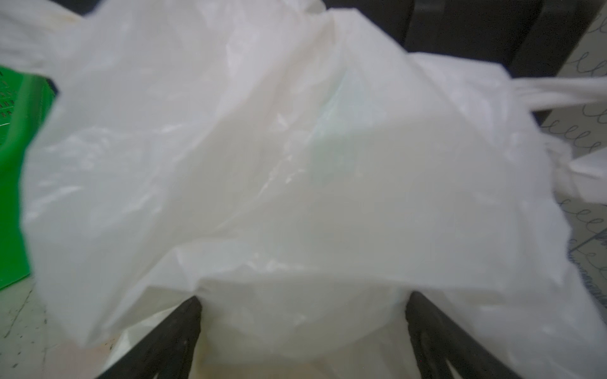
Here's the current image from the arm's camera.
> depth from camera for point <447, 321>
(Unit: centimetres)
Approx. 7.4 centimetres
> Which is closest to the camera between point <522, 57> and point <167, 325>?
Point <167, 325>
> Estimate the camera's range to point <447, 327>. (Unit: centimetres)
Approx. 7.2 centimetres
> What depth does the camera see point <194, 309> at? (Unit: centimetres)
Approx. 9.0 centimetres
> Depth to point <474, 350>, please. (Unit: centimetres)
Approx. 6.3 centimetres
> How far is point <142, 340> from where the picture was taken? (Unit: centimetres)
Approx. 6.9 centimetres
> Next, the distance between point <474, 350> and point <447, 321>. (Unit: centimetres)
Approx. 1.1 centimetres
